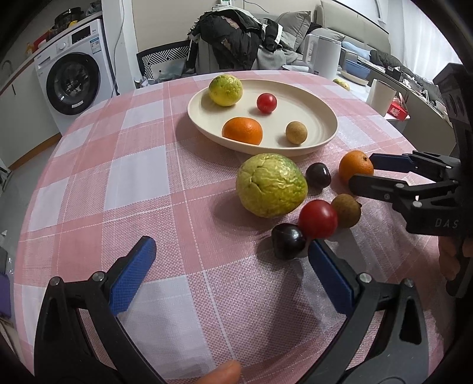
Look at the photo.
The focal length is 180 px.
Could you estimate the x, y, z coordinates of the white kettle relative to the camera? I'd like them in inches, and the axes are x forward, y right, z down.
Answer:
(22.0, 16.5, -23.6)
